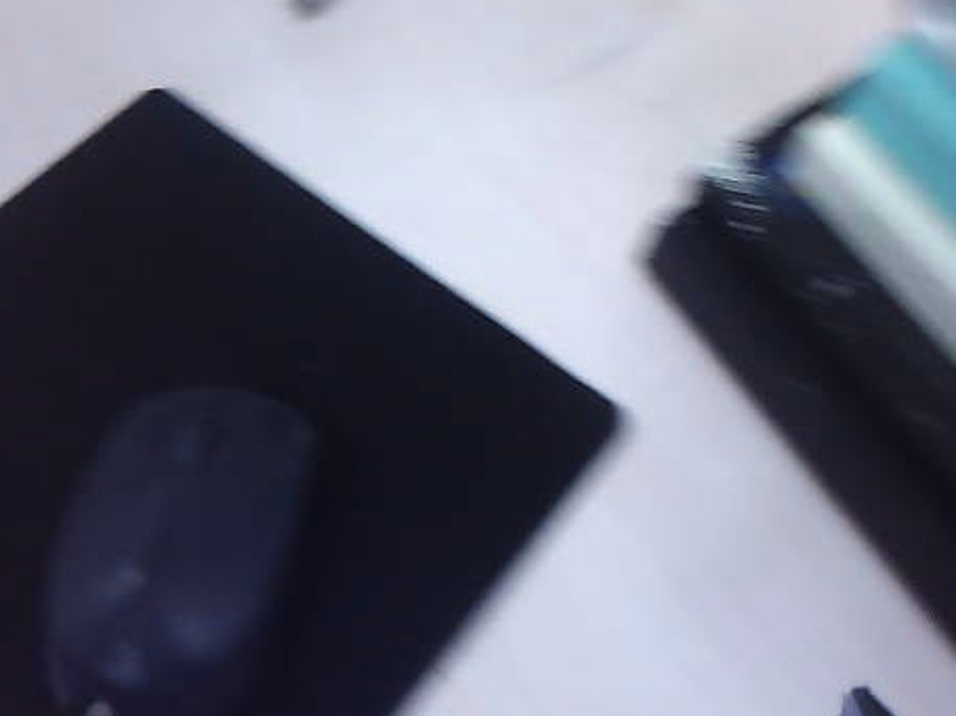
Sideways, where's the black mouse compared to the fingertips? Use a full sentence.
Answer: I need to move sideways to line up with the black mouse, and the move is 95 millimetres left.
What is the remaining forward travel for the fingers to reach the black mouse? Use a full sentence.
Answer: The remaining forward travel before the fingers are even with the black mouse is 120 millimetres.
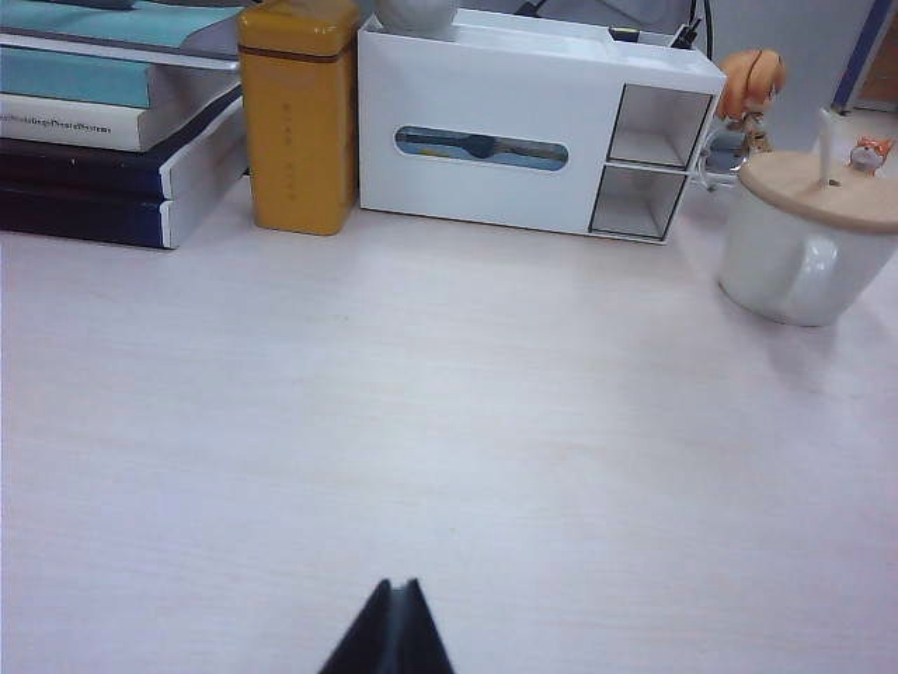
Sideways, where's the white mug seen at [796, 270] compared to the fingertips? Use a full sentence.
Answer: I need to move sideways to line up with the white mug seen at [796, 270], and the move is 198 millimetres right.
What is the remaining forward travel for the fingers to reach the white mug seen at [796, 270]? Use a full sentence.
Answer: The remaining forward travel before the fingers are even with the white mug seen at [796, 270] is 276 millimetres.
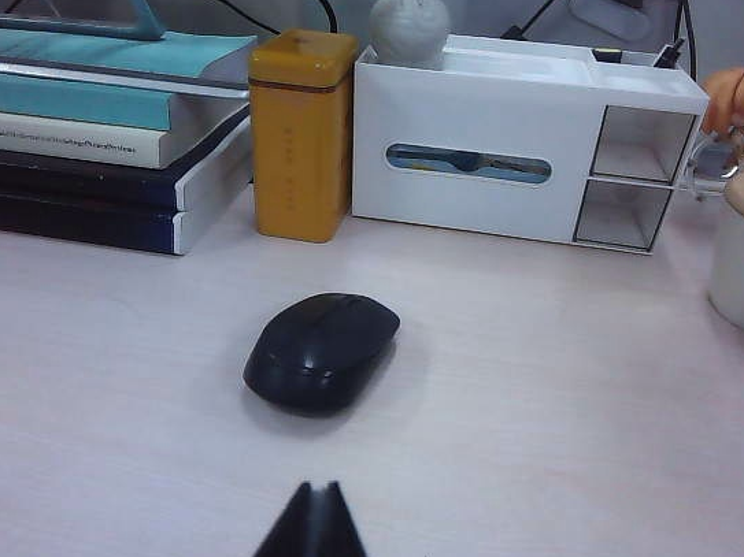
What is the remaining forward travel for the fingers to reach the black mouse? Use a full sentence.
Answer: The remaining forward travel before the fingers are even with the black mouse is 170 millimetres.
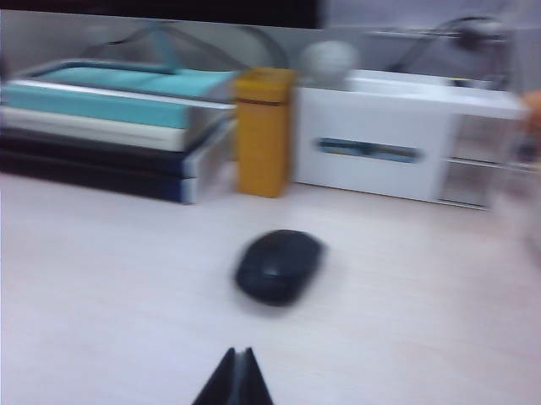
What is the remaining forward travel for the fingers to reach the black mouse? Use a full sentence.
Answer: The remaining forward travel before the fingers are even with the black mouse is 175 millimetres.
